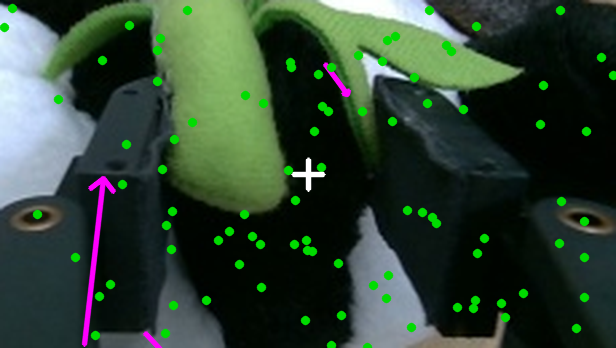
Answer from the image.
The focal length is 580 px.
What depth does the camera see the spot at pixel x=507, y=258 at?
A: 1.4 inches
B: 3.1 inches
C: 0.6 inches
B
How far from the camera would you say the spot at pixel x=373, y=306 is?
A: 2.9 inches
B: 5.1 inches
B
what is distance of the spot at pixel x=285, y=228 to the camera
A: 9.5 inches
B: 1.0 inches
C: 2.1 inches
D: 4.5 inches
D
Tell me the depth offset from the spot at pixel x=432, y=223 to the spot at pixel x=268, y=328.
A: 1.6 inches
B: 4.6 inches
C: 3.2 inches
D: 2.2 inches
A
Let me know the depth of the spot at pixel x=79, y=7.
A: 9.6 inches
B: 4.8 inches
B
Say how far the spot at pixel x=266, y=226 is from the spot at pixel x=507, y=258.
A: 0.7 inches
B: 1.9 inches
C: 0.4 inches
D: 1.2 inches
B
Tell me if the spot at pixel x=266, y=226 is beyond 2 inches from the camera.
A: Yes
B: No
A
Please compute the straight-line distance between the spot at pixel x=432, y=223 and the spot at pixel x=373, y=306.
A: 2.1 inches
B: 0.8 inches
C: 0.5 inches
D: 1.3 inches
A
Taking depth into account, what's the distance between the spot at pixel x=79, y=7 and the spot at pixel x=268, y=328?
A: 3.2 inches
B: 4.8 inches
A
